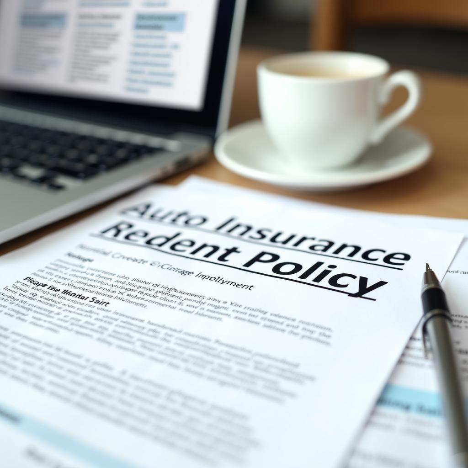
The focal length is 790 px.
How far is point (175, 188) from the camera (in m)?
0.523
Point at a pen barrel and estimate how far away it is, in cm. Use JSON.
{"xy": [433, 300], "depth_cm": 37.6}
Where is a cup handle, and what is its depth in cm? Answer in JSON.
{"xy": [403, 110], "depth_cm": 50.9}
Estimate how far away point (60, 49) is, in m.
0.620
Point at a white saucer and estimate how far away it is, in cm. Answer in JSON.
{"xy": [276, 171], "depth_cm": 51.9}
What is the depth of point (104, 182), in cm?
49.2
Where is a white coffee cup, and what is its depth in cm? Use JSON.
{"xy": [330, 105], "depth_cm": 48.7}
